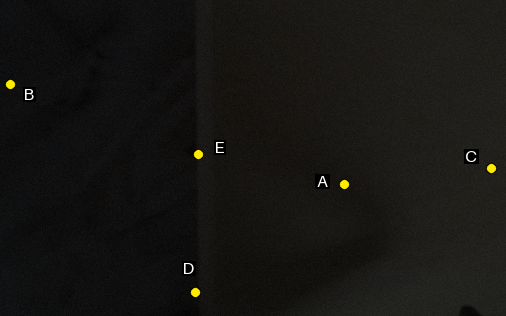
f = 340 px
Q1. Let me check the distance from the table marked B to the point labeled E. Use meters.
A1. 0.041m.

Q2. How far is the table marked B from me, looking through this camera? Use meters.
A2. 0.086m.

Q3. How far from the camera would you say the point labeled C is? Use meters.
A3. 0.109m.

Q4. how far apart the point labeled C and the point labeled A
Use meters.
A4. 0.060m.

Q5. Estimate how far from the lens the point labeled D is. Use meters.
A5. 0.106m.

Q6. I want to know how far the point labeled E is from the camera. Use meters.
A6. 0.096m.

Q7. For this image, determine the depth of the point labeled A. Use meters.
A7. 0.103m.

